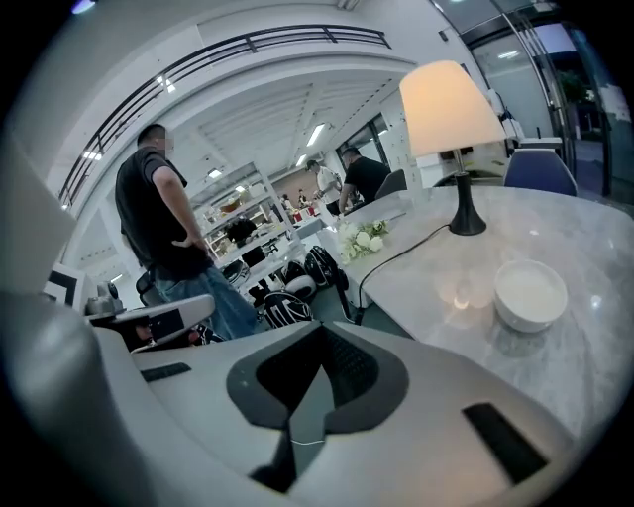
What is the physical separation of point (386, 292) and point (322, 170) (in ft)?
9.376

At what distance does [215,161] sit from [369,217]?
3.635 metres

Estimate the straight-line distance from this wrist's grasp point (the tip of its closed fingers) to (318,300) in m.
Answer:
1.424

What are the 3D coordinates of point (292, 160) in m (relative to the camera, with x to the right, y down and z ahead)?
(-0.980, -3.092, 4.733)

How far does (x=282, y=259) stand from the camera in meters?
1.797

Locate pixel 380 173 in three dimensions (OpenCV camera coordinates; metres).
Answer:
(0.568, -0.715, 1.271)

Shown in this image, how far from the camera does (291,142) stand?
3796 mm

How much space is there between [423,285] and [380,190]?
1.168 metres

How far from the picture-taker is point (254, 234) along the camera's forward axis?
1.908m

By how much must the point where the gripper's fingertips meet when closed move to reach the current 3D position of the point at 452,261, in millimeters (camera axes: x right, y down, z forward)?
(261, -29, 127)

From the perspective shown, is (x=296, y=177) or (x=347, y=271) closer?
(x=347, y=271)

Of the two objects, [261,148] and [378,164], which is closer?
[378,164]

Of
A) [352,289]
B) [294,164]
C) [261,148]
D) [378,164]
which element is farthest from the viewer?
[294,164]

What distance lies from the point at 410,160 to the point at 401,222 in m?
3.116

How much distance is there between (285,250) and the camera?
6.753 feet

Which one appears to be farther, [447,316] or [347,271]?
[347,271]

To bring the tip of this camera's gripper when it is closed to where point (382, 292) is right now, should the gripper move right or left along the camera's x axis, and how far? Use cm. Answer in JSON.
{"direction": "right", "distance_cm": 12.4}

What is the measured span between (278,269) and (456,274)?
1.794 meters

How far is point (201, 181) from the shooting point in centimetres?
282.6

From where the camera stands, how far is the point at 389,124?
2645mm

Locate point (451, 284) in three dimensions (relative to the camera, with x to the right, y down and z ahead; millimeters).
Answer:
(216, 59, 198)

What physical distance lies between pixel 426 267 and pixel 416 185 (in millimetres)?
3369

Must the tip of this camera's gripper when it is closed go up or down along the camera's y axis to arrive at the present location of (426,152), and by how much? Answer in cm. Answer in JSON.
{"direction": "up", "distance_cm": 23.4}

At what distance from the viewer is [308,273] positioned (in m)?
1.527

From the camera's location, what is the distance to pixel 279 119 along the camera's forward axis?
2.390 metres

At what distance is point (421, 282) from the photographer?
0.776 feet

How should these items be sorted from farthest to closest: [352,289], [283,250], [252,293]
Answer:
[283,250] > [252,293] > [352,289]
